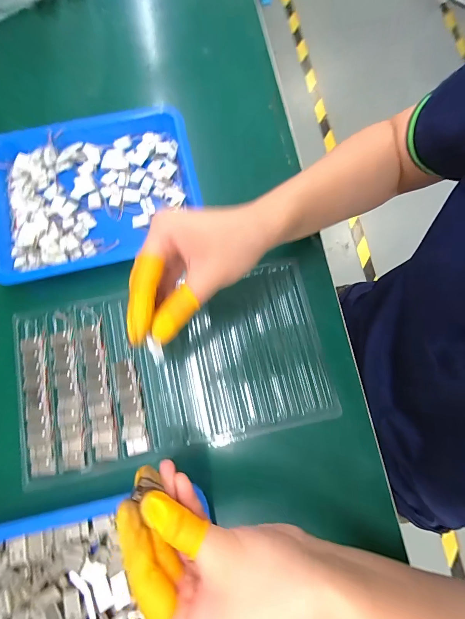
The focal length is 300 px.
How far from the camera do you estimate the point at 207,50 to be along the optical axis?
15.63 inches

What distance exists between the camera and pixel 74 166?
0.333 metres

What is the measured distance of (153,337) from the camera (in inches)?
8.09

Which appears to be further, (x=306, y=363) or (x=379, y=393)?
(x=379, y=393)

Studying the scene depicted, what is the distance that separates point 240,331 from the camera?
30.7 cm

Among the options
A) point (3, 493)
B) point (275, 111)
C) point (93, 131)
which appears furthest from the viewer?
point (275, 111)

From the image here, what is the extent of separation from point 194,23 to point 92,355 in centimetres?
45.6

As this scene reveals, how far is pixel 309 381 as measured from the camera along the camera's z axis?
29.2cm

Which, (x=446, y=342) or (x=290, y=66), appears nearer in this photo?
(x=446, y=342)

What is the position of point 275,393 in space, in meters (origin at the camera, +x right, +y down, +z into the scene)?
(0.041, 0.082, 0.288)

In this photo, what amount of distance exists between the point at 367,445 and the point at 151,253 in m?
0.263

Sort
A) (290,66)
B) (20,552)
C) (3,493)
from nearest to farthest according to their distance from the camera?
(20,552) → (3,493) → (290,66)

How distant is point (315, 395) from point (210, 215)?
193 millimetres

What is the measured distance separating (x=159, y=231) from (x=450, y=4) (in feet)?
6.864

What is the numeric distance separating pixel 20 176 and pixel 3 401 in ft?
0.785

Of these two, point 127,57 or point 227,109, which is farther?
point 127,57

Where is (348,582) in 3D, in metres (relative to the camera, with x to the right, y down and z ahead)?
(0.067, 0.158, 0.172)

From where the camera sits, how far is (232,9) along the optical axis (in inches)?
15.76

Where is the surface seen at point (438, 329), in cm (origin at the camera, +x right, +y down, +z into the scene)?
(16.7, 1.6, 24.5)

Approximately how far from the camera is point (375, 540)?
26.5cm

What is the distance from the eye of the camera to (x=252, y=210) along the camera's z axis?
8.70 inches

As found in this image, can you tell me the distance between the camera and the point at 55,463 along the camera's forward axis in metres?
0.260

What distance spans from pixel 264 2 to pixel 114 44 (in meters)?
1.451
